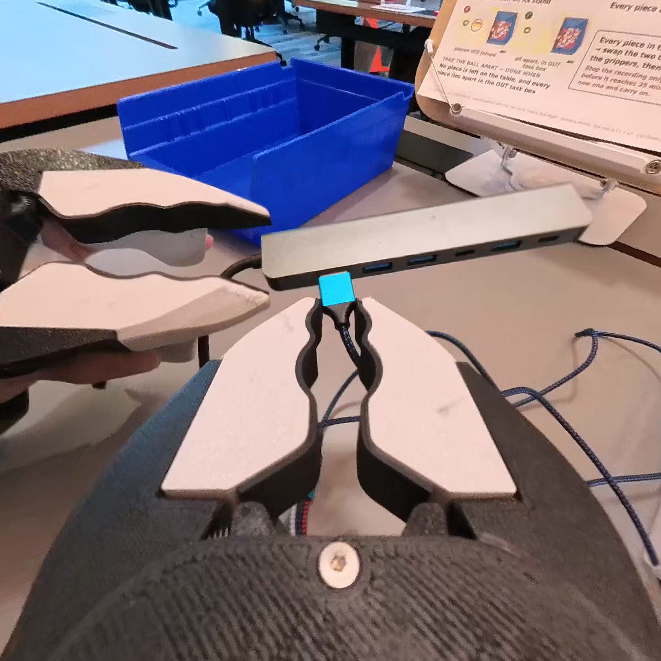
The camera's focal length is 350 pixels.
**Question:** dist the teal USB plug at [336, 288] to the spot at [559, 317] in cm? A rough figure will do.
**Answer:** 27

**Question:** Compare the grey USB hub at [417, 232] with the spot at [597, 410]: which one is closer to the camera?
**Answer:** grey USB hub at [417, 232]

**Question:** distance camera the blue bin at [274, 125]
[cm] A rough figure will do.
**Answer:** 53

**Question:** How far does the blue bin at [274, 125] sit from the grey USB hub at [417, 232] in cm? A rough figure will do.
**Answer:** 49

